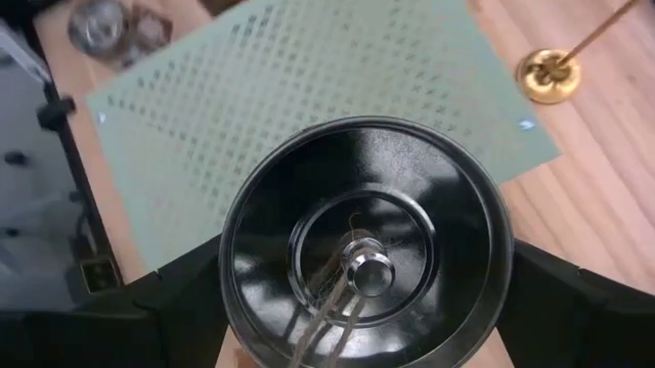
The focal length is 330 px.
[request] Quick sanity check: pixel 277,276 more than 0.17 meters out from the camera? Yes or no?
[reply] No
[request] Is pixel 515,199 further away from the camera than pixel 265,292? Yes or no?
[reply] Yes
[request] Depth reading at pixel 53,77 in metres?
[reply] 0.490 meters
